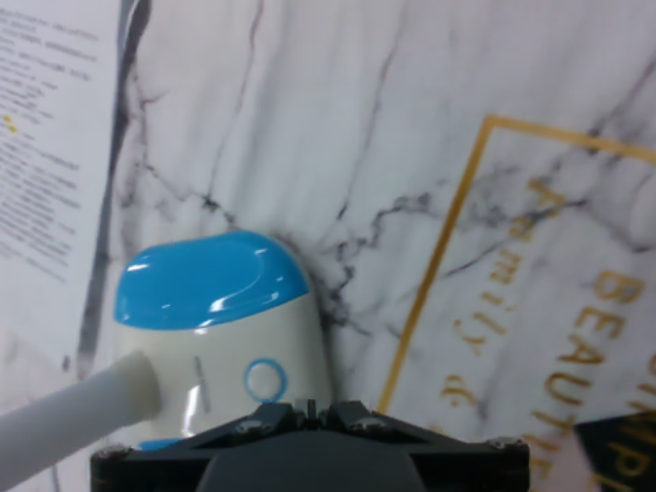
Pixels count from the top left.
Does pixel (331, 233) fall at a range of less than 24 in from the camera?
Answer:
Yes.
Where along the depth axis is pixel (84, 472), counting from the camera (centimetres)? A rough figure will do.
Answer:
50 cm.
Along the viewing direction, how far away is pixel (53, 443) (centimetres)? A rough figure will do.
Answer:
33 cm.
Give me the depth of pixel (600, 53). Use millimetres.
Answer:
275 mm.
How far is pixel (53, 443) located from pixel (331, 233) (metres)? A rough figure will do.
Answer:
0.19 m.
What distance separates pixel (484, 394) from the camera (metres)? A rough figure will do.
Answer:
0.33 m.
